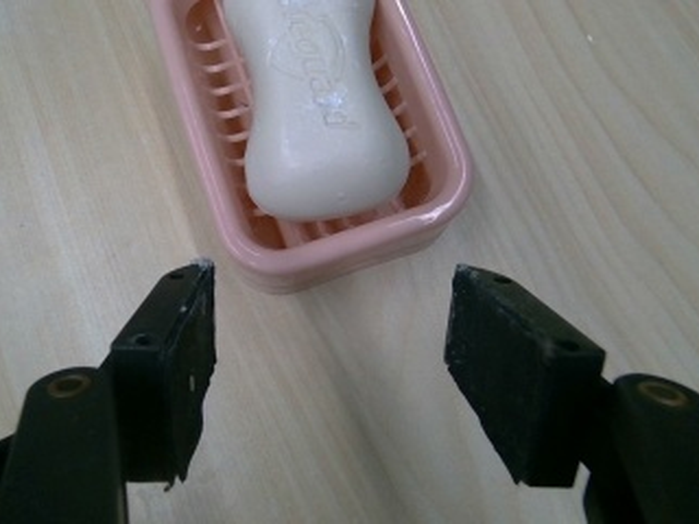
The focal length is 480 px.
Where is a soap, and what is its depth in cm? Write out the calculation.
Position in the image: (326, 108)
Edges: (251, 114), (380, 93)
Span in pixels = sqrt((380 - 251)^2 + (114 - 93)^2) = 131 px
True span ≈ 3.9 cm
Distance = focal length * true span / span in pixels = 480 * 3.9 / 131 = 14.3 cm
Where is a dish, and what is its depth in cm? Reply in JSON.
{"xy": [337, 247], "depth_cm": 14.6}
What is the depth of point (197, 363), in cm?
8.4
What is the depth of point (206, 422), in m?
0.170
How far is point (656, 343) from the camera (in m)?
0.169
